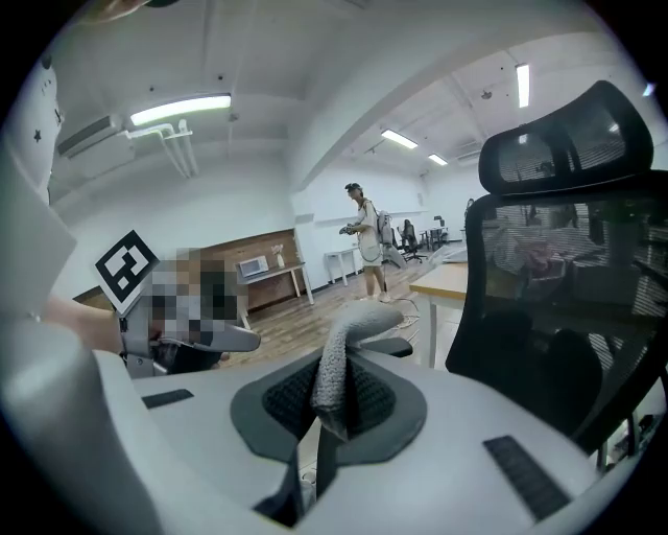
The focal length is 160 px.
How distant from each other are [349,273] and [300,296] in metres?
1.350

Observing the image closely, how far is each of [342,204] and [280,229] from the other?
62.59 inches

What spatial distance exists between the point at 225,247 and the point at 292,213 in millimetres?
1405

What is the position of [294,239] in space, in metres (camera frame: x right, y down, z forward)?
(-0.836, -0.607, 3.148)

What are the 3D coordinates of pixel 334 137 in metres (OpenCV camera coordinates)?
(-0.012, -1.551, 1.535)

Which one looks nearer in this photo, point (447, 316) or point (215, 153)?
point (447, 316)

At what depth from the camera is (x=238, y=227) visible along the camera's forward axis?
8.169ft

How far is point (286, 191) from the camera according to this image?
2.873 metres

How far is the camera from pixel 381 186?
4.148m

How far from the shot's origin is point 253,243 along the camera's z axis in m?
2.740

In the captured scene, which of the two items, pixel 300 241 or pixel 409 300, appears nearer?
pixel 409 300

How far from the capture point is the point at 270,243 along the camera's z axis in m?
2.910

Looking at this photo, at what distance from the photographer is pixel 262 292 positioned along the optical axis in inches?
112.66

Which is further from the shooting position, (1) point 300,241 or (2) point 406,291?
(1) point 300,241

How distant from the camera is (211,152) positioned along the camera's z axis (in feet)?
6.533

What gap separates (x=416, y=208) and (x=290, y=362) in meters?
6.199

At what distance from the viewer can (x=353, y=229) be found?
6.328 feet

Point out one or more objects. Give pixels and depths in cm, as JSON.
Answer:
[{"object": "armrest", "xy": [395, 345], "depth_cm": 42.4}]
